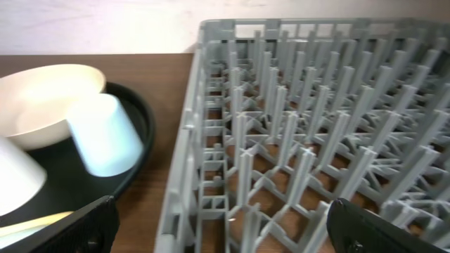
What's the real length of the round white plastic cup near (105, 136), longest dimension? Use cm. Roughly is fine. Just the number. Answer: 10
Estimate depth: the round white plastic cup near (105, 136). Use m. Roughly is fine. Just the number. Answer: 0.26
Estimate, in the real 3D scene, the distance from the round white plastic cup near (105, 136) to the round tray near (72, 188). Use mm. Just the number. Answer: 82
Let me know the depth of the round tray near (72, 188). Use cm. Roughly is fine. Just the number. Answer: 28
